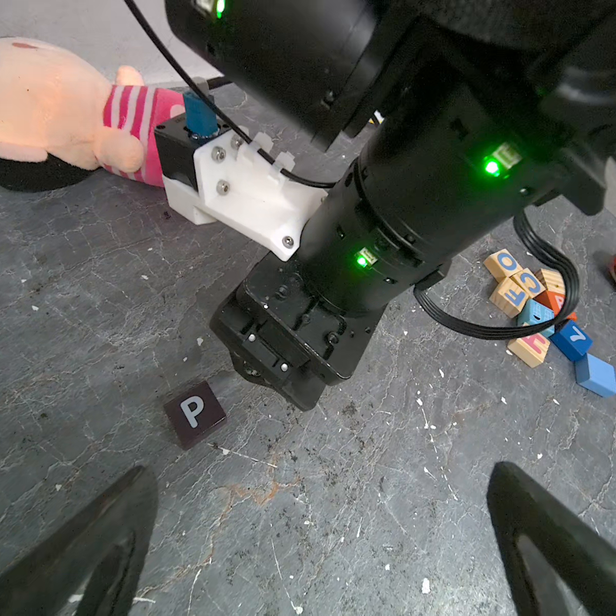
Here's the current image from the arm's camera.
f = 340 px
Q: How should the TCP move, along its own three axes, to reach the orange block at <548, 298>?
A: 24.6 centimetres right, 8.7 centimetres down and 27.2 centimetres forward
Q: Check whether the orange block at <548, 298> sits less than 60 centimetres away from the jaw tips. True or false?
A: true
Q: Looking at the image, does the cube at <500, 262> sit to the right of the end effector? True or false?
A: true
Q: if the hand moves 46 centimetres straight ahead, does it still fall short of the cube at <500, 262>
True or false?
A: false
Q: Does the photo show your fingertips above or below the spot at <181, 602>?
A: above
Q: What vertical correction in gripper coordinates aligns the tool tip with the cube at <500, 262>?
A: 5.6 centimetres down
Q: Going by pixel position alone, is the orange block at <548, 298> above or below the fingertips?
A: above
